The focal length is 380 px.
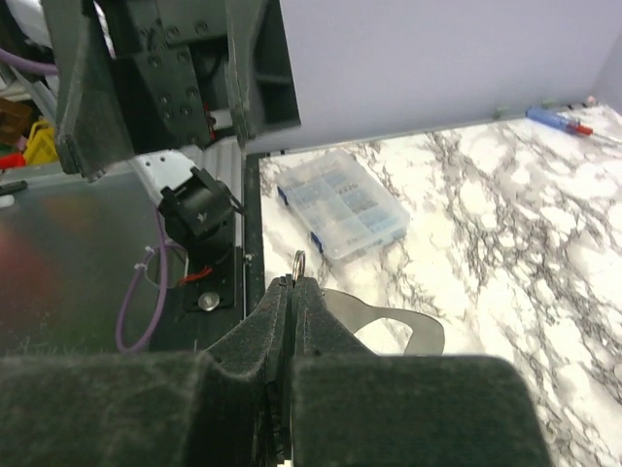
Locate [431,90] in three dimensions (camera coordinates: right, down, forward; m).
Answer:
(0.235, -0.289, 0.754)

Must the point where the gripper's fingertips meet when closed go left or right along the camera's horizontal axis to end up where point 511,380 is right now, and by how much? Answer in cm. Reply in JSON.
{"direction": "right", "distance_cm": 2.2}

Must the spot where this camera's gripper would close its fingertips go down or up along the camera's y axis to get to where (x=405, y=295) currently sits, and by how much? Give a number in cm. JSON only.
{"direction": "down", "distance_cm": 6.0}

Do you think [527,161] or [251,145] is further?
[251,145]

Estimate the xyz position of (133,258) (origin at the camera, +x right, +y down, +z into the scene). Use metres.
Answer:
(-0.289, 0.035, 0.607)

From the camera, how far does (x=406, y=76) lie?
0.725m

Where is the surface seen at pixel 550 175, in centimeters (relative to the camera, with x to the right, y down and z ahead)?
(40.0, -10.2, 63.7)

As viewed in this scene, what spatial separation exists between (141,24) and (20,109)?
2.404m

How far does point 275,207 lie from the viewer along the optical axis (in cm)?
65.4

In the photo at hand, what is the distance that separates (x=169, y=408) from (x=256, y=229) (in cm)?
60.5

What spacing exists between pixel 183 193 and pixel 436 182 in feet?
1.369

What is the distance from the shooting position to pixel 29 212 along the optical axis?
0.712 m

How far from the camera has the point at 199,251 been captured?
0.551 metres

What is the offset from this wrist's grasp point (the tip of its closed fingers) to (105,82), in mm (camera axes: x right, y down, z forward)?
(-85, -86, 14)

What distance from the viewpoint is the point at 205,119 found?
202 millimetres

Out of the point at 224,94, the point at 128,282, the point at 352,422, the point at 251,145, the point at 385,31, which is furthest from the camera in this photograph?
the point at 251,145

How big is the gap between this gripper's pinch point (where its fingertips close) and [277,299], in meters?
0.035

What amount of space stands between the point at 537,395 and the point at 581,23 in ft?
2.219

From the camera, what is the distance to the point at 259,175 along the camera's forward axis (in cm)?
73.2

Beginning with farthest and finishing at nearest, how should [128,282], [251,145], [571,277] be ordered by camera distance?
[251,145], [128,282], [571,277]

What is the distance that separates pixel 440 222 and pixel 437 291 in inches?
5.09

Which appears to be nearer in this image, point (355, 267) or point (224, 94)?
point (224, 94)

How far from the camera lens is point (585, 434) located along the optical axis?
0.385 m

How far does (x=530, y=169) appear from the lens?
653 millimetres

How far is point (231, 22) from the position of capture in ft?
0.500

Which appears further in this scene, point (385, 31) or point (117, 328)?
point (385, 31)

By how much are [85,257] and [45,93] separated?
0.284 m
